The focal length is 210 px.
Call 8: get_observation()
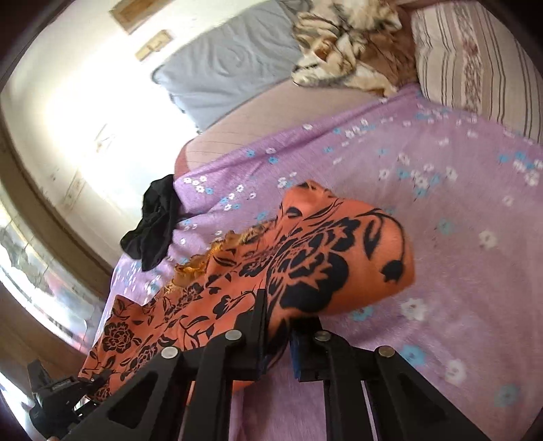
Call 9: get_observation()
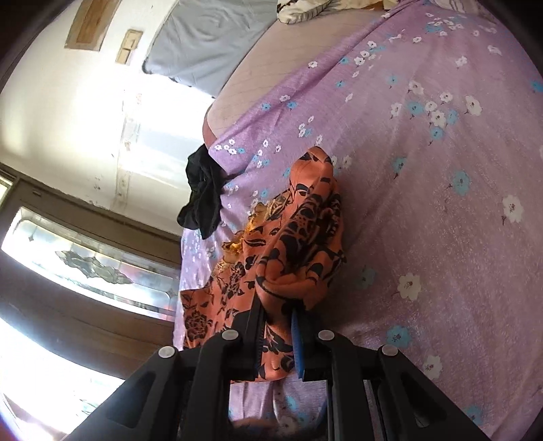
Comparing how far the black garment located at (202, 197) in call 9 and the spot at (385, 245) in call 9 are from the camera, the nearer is the spot at (385, 245) in call 9.
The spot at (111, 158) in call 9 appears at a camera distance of eight hundred twenty-six millimetres.
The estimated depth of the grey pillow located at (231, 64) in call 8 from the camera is five hundred one millimetres.
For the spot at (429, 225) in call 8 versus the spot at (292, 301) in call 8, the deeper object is the spot at (429, 225) in call 8.
